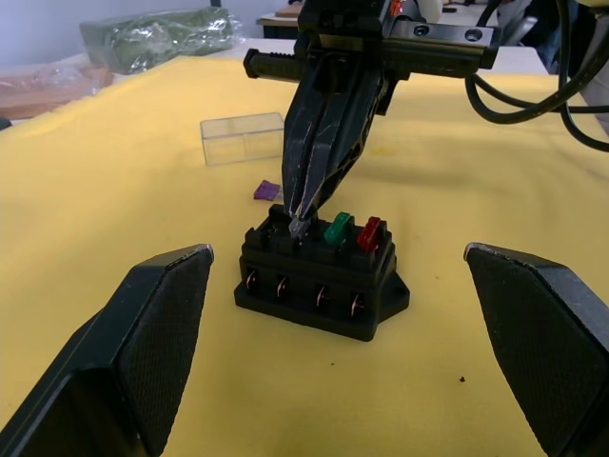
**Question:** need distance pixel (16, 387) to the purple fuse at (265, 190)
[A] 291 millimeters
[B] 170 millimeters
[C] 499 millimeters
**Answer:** B

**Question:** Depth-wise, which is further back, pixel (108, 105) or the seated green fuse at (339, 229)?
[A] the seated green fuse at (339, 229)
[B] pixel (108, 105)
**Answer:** B

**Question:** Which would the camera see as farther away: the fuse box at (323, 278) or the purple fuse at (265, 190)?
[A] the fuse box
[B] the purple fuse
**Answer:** B

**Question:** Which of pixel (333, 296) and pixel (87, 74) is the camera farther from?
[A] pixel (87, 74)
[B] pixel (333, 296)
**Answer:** A

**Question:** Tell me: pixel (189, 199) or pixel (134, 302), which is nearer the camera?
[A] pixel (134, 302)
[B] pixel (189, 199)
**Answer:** A

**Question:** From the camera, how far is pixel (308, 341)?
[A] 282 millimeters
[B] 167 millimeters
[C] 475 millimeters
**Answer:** B

